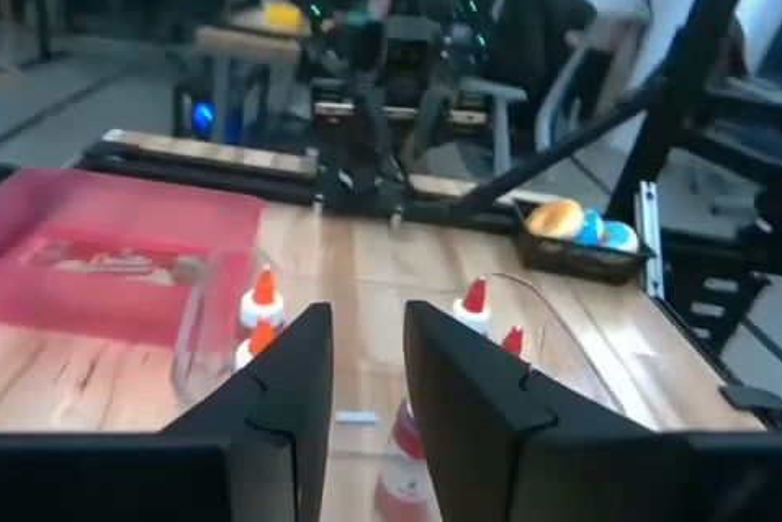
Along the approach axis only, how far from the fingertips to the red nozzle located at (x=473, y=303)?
9.4 inches
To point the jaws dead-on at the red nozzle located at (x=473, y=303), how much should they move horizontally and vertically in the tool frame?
right by 3.7 inches, down by 4.7 inches
